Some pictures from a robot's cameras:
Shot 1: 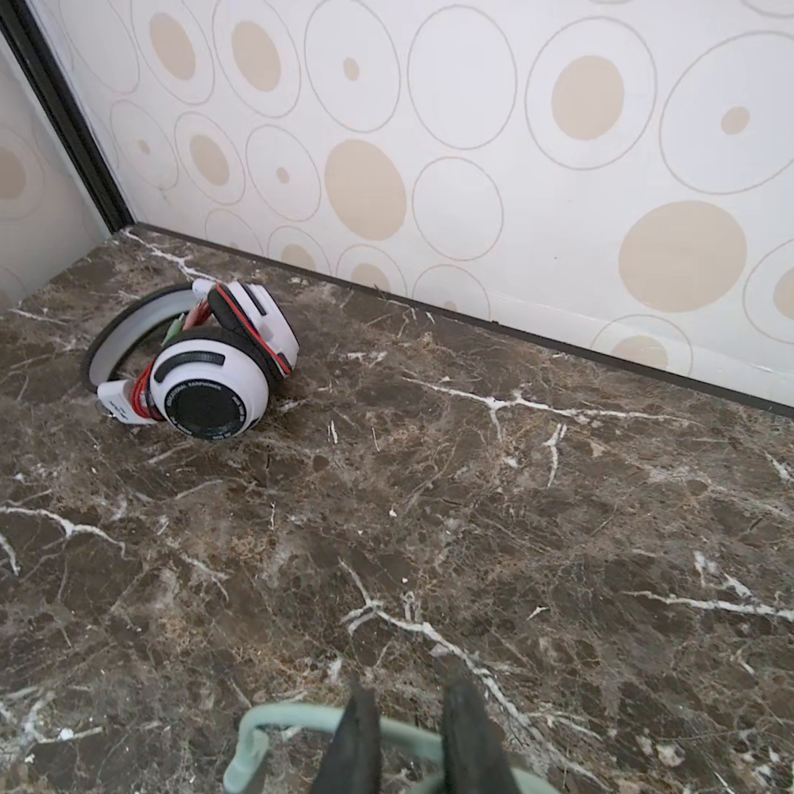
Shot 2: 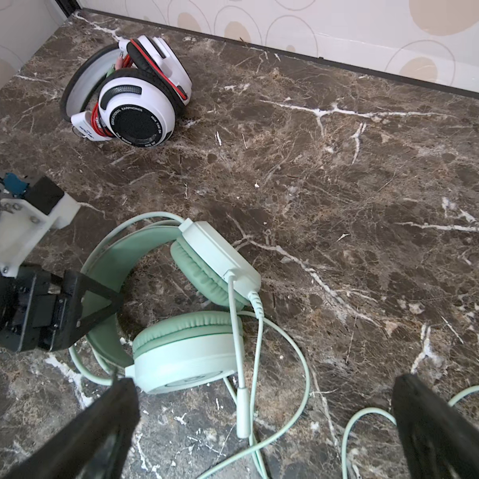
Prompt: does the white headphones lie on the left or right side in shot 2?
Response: Left

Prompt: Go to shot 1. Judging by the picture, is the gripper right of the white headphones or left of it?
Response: Right

